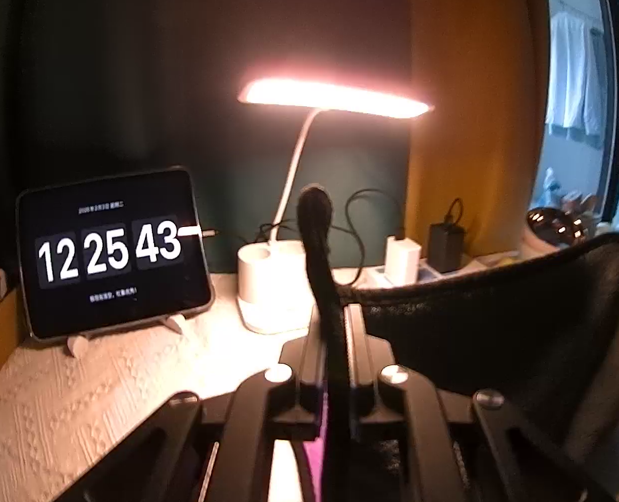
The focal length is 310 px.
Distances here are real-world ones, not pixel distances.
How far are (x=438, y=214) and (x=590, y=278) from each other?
31.7 centimetres

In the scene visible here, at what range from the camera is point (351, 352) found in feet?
0.289

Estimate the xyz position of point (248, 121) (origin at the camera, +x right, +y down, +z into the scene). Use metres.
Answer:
(-0.078, -0.160, 0.354)

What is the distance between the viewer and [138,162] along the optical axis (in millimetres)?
349

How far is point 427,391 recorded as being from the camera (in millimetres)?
69

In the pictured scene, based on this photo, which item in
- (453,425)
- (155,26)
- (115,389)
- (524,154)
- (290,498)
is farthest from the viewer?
(524,154)

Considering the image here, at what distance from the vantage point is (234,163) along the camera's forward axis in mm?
378

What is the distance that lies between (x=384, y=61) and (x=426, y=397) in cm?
40.2

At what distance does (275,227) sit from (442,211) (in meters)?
0.267

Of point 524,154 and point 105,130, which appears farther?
point 524,154

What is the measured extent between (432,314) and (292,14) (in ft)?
1.196

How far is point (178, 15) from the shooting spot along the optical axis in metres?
0.278

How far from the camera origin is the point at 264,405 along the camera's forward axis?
2.68 inches

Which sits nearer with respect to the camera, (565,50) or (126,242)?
(126,242)

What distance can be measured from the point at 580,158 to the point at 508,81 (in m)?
1.750

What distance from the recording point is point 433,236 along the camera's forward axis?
423 mm

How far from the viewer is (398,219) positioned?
0.451 meters

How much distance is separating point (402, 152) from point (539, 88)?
290 millimetres

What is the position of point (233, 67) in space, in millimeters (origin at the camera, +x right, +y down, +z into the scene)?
(-97, -223, 321)

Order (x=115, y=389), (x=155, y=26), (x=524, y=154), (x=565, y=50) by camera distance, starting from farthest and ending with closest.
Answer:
(x=565, y=50)
(x=524, y=154)
(x=155, y=26)
(x=115, y=389)

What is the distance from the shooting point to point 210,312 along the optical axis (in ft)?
1.212

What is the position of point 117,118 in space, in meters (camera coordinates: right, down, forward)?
(-0.253, -0.166, 0.316)
